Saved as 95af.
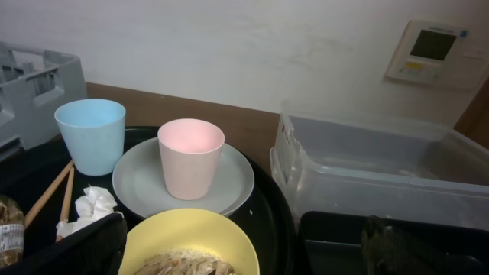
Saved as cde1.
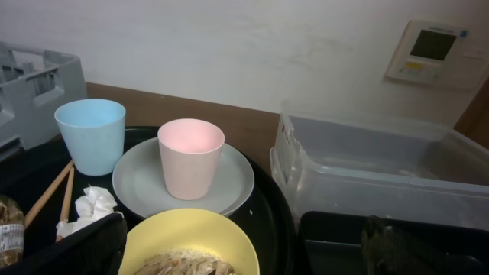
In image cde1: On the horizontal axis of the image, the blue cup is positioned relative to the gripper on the left.
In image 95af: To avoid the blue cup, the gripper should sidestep right.
